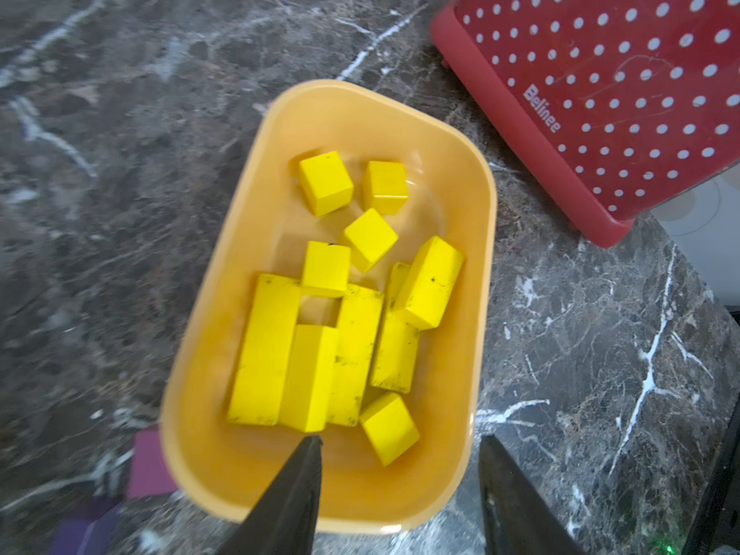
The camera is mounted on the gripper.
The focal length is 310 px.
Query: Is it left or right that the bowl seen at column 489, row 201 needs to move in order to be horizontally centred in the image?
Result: Left.
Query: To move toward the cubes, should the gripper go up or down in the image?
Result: Up.
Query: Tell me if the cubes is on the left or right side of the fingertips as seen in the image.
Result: Left.
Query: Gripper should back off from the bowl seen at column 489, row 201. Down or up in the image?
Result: Down.
